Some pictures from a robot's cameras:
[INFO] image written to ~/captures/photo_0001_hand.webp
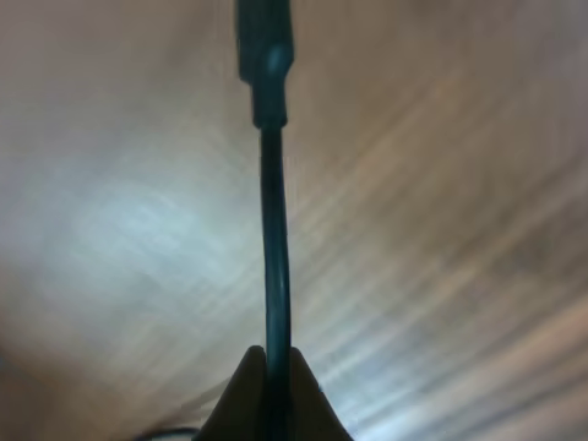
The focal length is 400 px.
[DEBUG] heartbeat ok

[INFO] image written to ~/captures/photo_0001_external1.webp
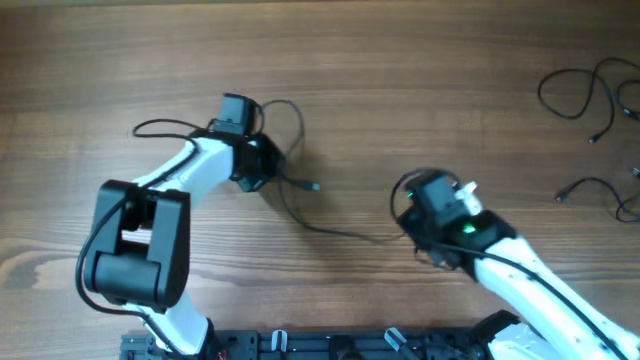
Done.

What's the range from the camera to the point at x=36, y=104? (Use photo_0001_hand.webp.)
6.4 inches.
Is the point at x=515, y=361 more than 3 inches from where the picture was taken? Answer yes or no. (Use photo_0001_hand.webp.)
Yes.
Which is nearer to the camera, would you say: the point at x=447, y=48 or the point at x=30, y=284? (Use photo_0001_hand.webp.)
The point at x=447, y=48.
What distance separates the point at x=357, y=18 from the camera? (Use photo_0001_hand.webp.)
4.7 inches.
